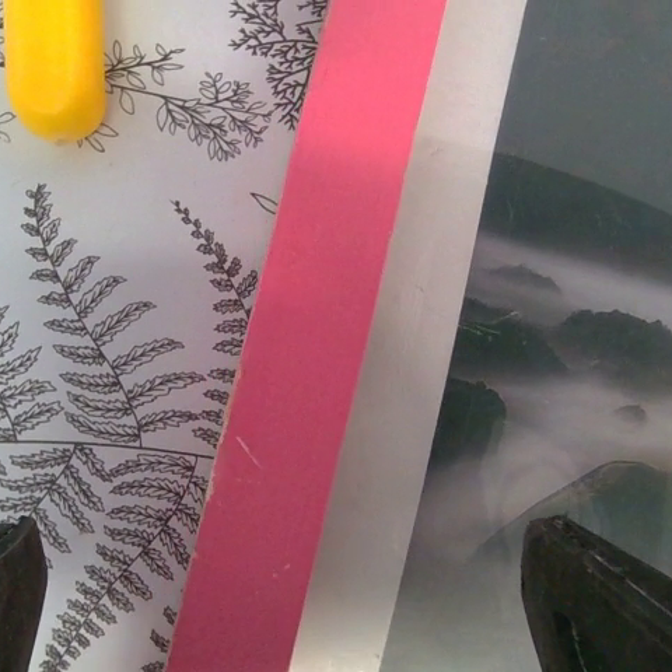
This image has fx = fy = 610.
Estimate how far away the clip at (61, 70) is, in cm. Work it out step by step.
True span: about 1.8 cm
Opposite edges: (6, 72), (104, 70)
Apparent span = sqrt((104 - 6)^2 + (72 - 70)^2) = 98 px
Distance from the camera = focal length * true span / apparent span = 610 * 1.8 / 98 = 11.2 cm
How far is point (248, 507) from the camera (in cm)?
9.9
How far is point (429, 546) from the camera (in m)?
0.12
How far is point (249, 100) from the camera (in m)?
0.13
